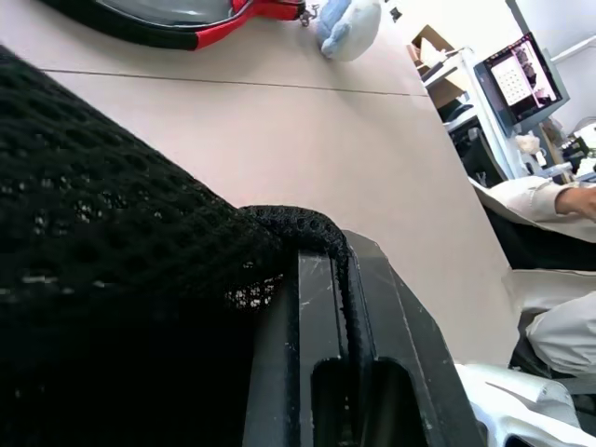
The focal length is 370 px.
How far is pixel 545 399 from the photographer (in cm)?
14.7

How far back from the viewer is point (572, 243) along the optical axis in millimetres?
831

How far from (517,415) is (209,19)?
284mm

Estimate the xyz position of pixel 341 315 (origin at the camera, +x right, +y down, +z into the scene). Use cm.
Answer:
(0.7, 1.5, 6.0)

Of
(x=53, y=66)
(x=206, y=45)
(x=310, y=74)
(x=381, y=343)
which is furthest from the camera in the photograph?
(x=310, y=74)

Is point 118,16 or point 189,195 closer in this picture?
point 189,195

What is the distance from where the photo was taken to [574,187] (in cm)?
82.2

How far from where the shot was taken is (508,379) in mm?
154

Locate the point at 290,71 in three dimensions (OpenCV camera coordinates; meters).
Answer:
(-0.007, -0.140, 0.331)

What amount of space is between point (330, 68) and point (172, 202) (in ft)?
1.211

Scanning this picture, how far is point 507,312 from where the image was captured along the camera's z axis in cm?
50.6

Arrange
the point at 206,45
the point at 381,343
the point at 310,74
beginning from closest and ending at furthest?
the point at 381,343 < the point at 206,45 < the point at 310,74

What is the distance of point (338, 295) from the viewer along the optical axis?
6.2cm

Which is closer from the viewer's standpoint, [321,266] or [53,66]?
[321,266]

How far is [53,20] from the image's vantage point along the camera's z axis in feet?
0.622

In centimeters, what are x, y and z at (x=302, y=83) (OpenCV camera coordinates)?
(0.4, -13.2, 33.9)

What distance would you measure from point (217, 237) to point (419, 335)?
0.123 ft

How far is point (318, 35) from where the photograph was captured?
37.9 centimetres

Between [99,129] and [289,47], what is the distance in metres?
0.322

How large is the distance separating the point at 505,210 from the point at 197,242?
934 mm

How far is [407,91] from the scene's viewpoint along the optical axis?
0.558 m

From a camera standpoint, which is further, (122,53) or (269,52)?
(269,52)

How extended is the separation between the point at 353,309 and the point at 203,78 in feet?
0.762
